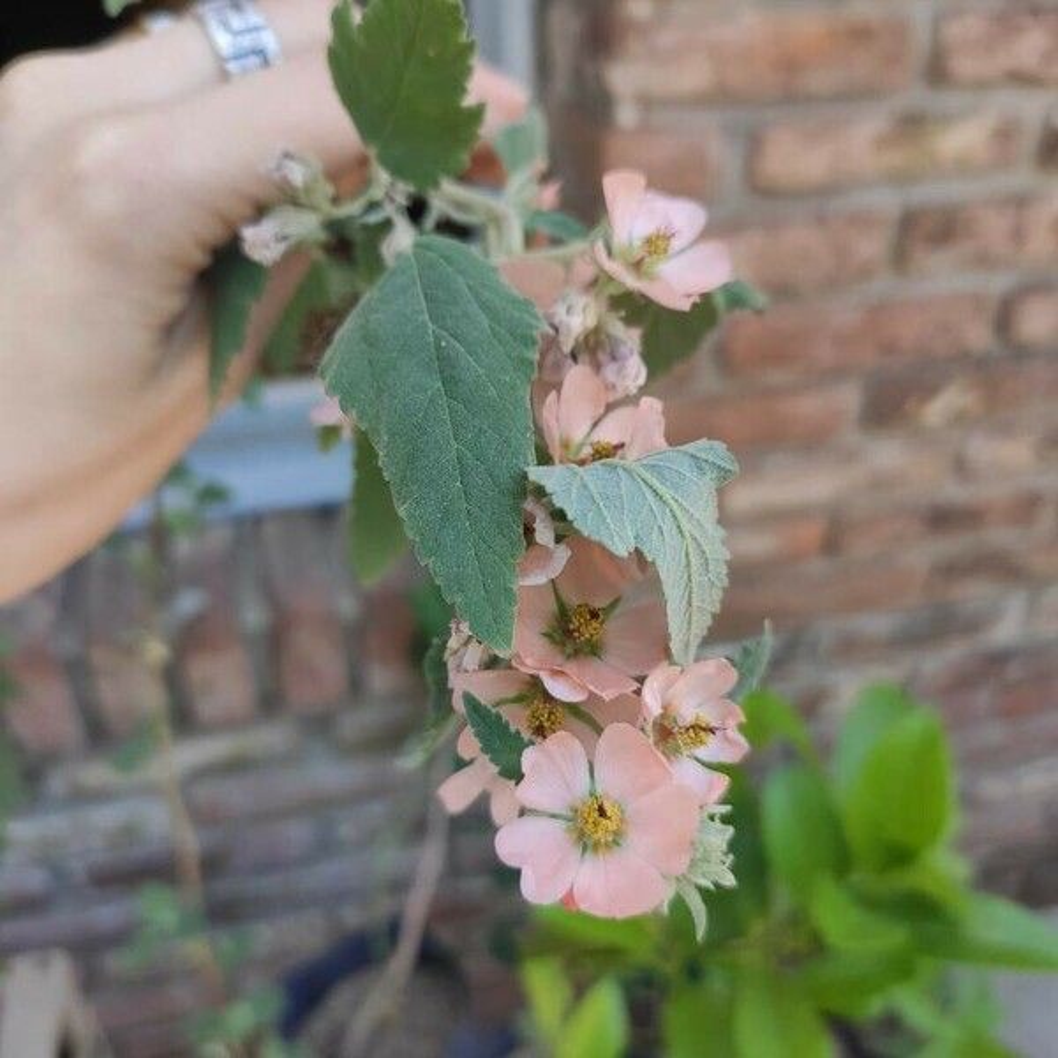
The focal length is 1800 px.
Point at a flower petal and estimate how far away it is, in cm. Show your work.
Location: (618, 886)
Endpoints: (573, 882), (670, 887)
Span in pixels = sqrt((670 - 573)**2 + (887 - 882)**2) = 97 px
True span ~ 1.7 cm
Depth = focal length * true span / span in pixels = 1800 * 1.7 / 97 = 31.5 cm
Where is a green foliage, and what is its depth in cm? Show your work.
Location: (448, 417)
Endpoints: (420, 240), (487, 642)
Span in pixels = sqrt((487 - 420)**2 + (642 - 240)**2) = 408 px
True span ~ 7.5 cm
Depth = focal length * true span / span in pixels = 1800 * 7.5 / 408 = 33.1 cm
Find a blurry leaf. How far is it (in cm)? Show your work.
Location: (658, 524)
Endpoints: (605, 459), (718, 607)
Span in pixels = sqrt((718 - 605)**2 + (607 - 459)**2) = 186 px
True span ~ 3.2 cm
Depth = focal length * true span / span in pixels = 1800 * 3.2 / 186 = 31.0 cm
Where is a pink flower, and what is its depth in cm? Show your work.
Location: (600, 824)
Endpoints: (505, 824), (692, 841)
Span in pixels = sqrt((692 - 505)**2 + (841 - 824)**2) = 188 px
True span ~ 3.3 cm
Depth = focal length * true span / span in pixels = 1800 * 3.3 / 188 = 31.6 cm
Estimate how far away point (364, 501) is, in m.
0.400
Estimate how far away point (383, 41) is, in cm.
37.5
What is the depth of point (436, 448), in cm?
32.4
